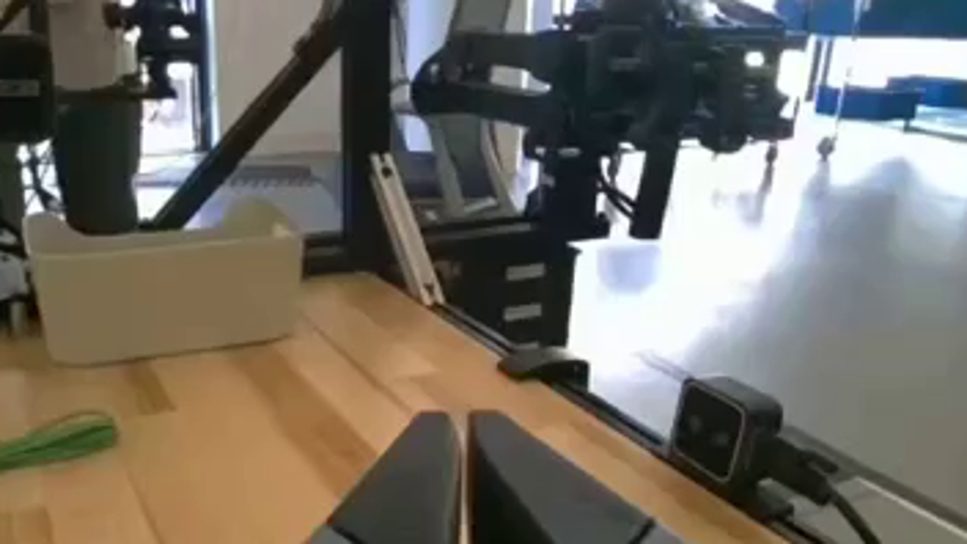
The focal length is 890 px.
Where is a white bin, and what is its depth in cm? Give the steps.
Location: (146, 295)
Edges: (37, 291), (300, 274)
Apparent span = sqrt((300 - 37)^2 + (291 - 274)^2) = 264 px
Actual span ≈ 18.1 cm
Distance = focal length * actual span / apparent span = 890 * 18.1 / 264 = 61.0 cm
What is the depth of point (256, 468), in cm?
49.3
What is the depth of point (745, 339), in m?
2.97
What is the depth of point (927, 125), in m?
4.86
